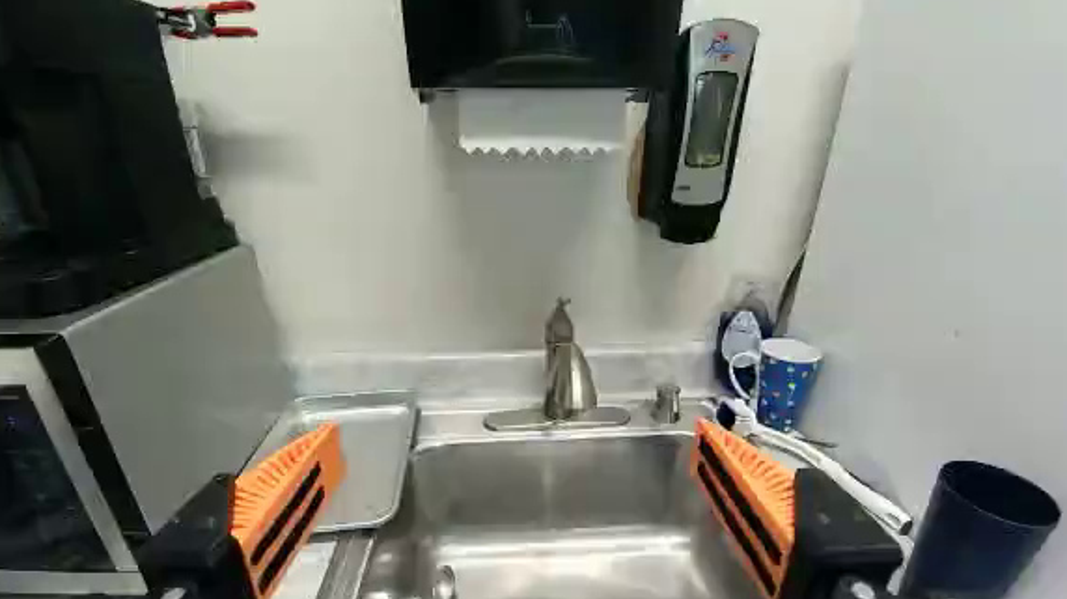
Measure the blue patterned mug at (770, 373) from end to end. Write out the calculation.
Real size: about 13.1 cm
Endpoints: (756, 411), (785, 338)
Size in the image = sqrt((785 - 756)^2 + (411 - 338)^2) = 79 px
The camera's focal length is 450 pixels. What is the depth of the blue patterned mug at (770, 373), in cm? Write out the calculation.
Distance = focal length * real size / size in the image = 450 * 13.1 / 79 = 74.6 cm
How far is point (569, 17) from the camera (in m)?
0.458
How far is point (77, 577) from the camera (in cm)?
44.6
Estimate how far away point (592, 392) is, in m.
0.544
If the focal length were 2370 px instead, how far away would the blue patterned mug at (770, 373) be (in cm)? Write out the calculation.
Distance = focal length * real size / size in the image = 2370 * 13.1 / 79 = 393.0 cm
